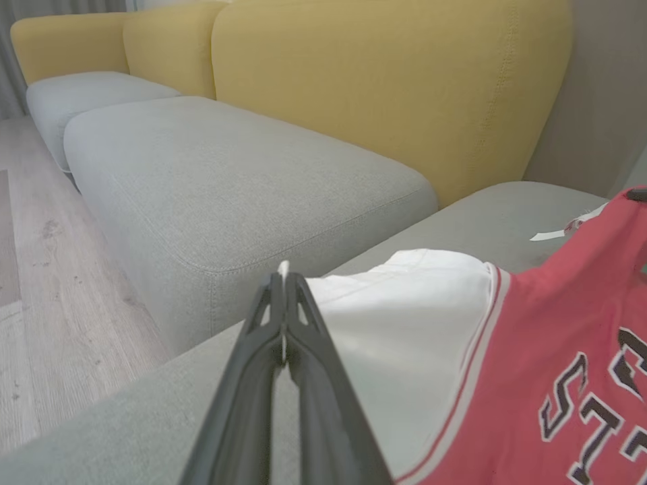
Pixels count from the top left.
The distance from the camera to the spot at (548, 116) is 790 mm.
The spot at (193, 118) and the spot at (538, 364) sit about 938 mm from each other.
The z-distance from the camera to the spot at (185, 145) is 706 mm.
